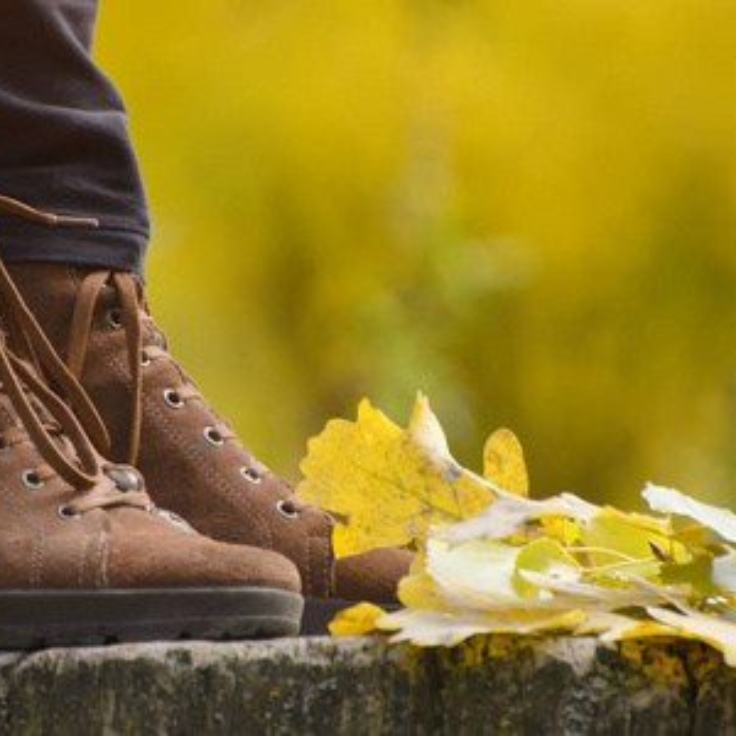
How long is the yellow maple leaf near (388,479) in reality? A rough figure will do.
=> roughly 81 millimeters
How much distance lies between the fallen leaf near (469,624) and the shoelace bow near (28,337), point to point? A rough figure will do.
=> roughly 251 millimeters
Pick the farther one: the fallen leaf near (469,624) or the shoelace bow near (28,337).
=> the shoelace bow
